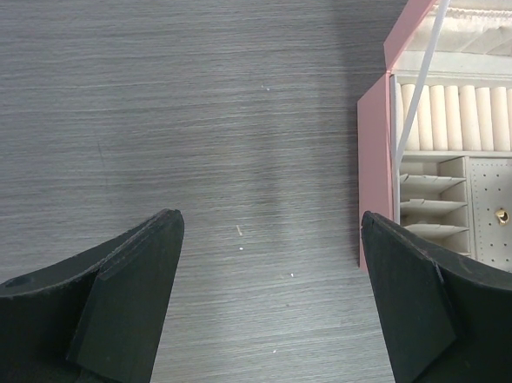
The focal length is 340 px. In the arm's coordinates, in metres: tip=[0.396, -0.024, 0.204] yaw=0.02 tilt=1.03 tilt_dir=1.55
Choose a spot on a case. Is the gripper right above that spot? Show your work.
Case: at (456, 122)
Spot straight below the gripper: (258, 223)
Offset right in the picture ≈ 0.166 m
Offset up in the picture ≈ 0.085 m
Picture right, in the arm's axes = (cos(yaw), sin(yaw)) = (cos(0.02), sin(0.02)) = (1.000, 0.020)
Picture up, in the arm's axes = (-sin(yaw), cos(yaw)) = (-0.020, 1.000)
Move = offset right × picture right + offset up × picture up = 0.166 × (1.000, 0.020) + 0.085 × (-0.020, 1.000) = (0.164, 0.088) m
Target = tip + move = (0.396, -0.024) + (0.164, 0.088) = (0.560, 0.064) m
Distance to move = √(0.164² + 0.088²) = 0.186 m
Lined up (within 0.02 m)? 0.186 ≥ 0.02, so no
